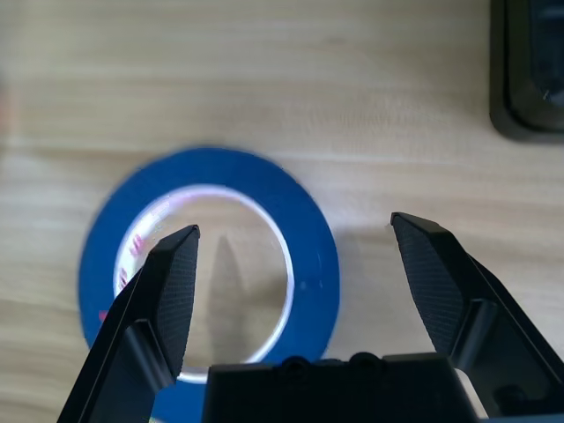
**Estimate the real-world distance between the tape roll located at (265, 181) and the spot at (448, 366). I need it in cm. Roughly is fine.**
12 cm

**What's the distance between the spot at (147, 223) and the spot at (266, 18) (cm)? Roughly is fine.**
13 cm

**How far is the tape roll located at (265, 181) from me, looking through this camera (cm)? Roughly is fine.**
17 cm

**What's the z-distance of the spot at (355, 315) from the camera (cm)? Roughly is fine.**
16 cm

